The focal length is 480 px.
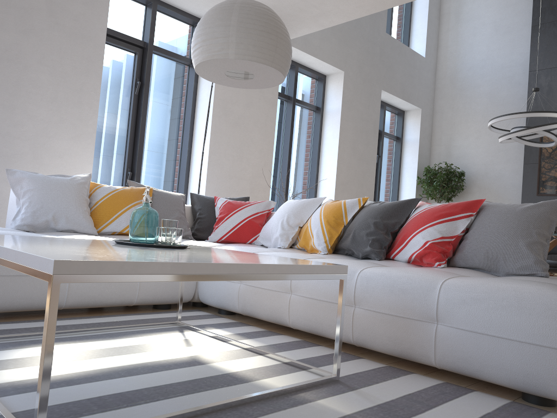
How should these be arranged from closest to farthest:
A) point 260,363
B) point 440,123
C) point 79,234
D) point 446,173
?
1. point 260,363
2. point 79,234
3. point 446,173
4. point 440,123

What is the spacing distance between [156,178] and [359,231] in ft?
10.4

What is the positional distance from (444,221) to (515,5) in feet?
23.6

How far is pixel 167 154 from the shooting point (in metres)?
5.59

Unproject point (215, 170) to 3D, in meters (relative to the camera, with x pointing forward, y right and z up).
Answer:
(5.50, -0.72, 0.44)

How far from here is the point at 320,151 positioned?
7307 millimetres

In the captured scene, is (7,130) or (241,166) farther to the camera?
(241,166)

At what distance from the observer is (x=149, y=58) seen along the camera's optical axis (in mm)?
5262

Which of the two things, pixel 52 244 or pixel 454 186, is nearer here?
pixel 52 244

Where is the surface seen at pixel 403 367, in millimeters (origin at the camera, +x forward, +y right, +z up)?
(2135, 552, -702)

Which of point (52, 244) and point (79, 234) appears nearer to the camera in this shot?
point (52, 244)

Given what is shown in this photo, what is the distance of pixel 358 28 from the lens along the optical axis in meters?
7.35

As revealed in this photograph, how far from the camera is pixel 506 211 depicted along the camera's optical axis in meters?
2.56

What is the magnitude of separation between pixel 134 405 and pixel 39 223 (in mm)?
2025

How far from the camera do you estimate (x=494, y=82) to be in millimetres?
8309

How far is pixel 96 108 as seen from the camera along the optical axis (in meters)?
4.51

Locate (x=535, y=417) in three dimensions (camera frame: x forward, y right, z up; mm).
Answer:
(1591, 848, -686)

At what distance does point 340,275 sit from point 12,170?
2.49m

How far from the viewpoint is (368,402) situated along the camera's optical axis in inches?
63.0

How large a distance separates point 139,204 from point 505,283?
253 centimetres

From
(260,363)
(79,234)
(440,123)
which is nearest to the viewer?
(260,363)

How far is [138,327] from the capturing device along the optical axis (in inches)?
94.8

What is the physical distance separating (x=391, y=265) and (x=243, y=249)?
3.00 ft
